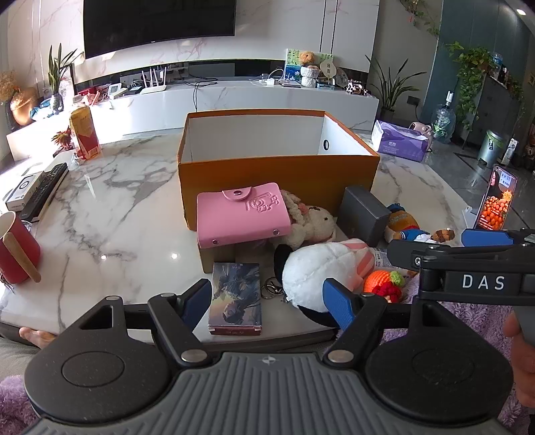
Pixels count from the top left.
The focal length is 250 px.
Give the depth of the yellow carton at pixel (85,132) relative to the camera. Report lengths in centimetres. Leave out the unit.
48.7
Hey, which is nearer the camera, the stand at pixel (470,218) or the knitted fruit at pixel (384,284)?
knitted fruit
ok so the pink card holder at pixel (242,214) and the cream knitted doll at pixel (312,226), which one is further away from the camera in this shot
cream knitted doll
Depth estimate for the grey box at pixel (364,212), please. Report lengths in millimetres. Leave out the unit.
322
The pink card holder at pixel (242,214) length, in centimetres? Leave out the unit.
9.9
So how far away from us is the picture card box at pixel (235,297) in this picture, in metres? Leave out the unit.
0.258
